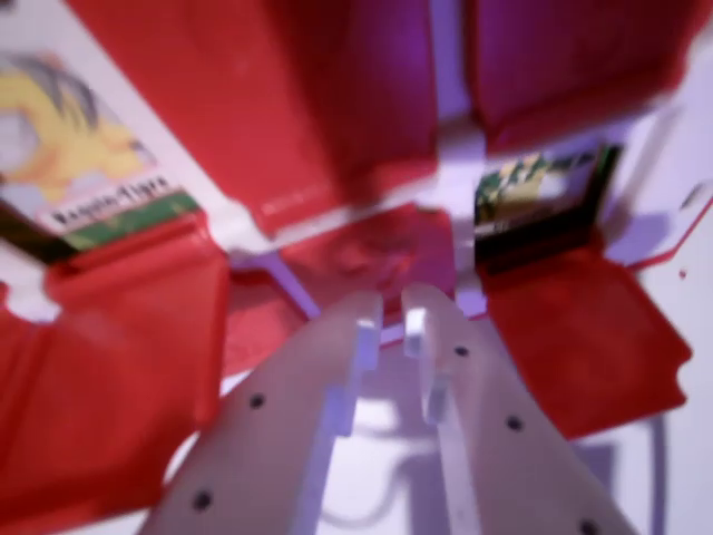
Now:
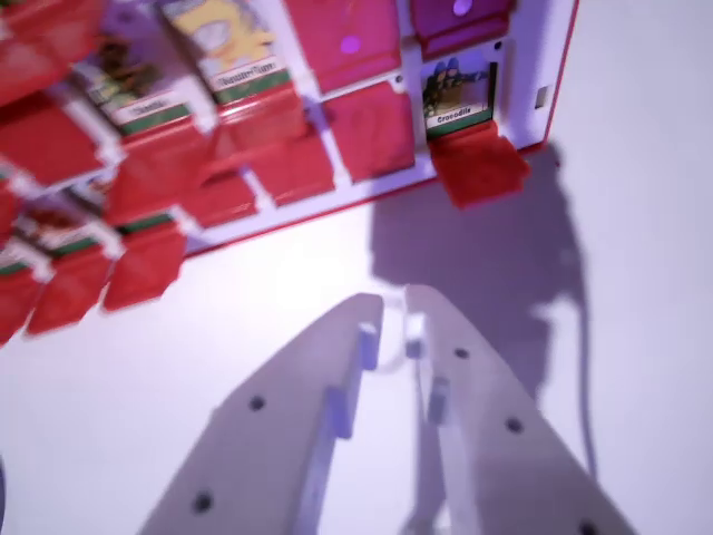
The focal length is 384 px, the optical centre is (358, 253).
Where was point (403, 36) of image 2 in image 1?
[446, 114]
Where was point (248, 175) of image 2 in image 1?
hidden
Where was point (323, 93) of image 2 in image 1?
[271, 234]
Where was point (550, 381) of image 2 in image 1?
out of view
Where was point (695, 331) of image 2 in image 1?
out of view
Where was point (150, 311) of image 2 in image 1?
hidden
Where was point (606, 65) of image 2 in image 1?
out of view
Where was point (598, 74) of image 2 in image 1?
out of view
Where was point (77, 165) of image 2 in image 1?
out of view
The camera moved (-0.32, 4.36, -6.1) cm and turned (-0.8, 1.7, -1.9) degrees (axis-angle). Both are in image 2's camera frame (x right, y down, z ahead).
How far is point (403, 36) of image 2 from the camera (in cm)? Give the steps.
Same point in image 1: (446, 114)
Lens distortion: small
Without the rotation = (446, 114) rotated by (0.8, -1.7, 1.9) degrees = (439, 112)
Parallax in y = 112 - 36 = 76 px
Pixels from centre = 112 - 253 = -141 px
Depth = (focal length · move down - pixels from centre · move ahead) / parallax = (384 · 4.36 - (-141) · (-6.1)) / 76 = (1674.24 - 860.1) / 76 = 814.14 / 76 = 10.7 cm
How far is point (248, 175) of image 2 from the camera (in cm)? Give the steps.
Same point in image 1: hidden, so can't triangulate
Estimated depth ≈ 13.7 cm
